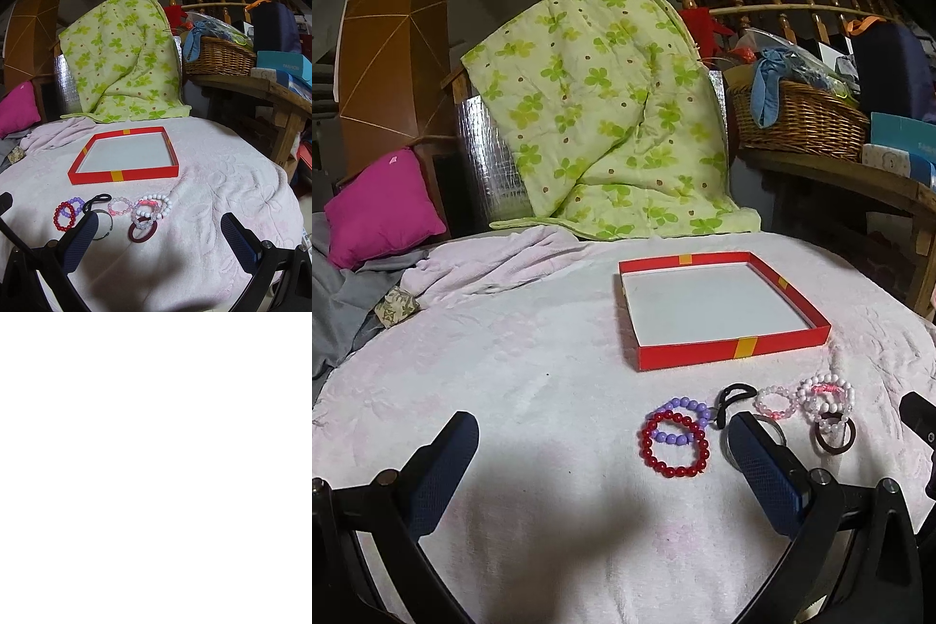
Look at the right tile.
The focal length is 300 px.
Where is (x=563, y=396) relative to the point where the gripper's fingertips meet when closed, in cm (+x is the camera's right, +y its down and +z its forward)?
(-5.5, 5.0, 17.8)

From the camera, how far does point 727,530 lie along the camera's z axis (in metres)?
0.17

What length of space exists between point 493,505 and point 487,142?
3.762 ft

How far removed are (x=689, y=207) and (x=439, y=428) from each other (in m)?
0.88

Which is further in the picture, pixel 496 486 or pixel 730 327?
pixel 730 327

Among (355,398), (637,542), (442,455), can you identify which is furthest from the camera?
(355,398)

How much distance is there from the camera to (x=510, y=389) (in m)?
0.32

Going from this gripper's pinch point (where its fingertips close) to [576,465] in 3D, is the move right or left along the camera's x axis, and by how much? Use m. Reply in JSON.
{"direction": "left", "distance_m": 0.030}

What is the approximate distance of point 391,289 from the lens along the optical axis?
21.69 inches

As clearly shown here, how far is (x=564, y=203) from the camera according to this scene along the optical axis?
96.4 cm

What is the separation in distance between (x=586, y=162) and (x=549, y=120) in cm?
21.6

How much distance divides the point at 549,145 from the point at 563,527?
1.03m

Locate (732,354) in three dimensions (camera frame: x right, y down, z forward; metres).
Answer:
(0.126, 0.047, 0.321)

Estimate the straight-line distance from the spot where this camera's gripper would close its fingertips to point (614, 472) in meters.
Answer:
0.13

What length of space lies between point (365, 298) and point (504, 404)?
1.717 ft

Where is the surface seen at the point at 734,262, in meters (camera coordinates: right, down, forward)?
(0.218, -0.099, 0.549)

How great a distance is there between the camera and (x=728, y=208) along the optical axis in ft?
3.05

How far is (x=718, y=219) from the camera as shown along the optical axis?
0.78 meters

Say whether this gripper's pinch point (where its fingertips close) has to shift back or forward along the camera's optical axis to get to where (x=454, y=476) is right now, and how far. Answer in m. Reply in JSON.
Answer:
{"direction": "back", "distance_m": 0.054}

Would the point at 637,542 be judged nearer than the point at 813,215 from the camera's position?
Yes

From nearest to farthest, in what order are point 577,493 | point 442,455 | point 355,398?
point 442,455 → point 577,493 → point 355,398

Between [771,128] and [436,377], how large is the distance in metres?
0.97

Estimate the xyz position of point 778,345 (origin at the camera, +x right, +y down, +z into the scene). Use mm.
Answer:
(189, 38, 322)

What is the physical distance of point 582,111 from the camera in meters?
0.81

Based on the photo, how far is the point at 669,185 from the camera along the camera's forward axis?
878 millimetres

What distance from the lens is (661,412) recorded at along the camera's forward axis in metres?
0.26
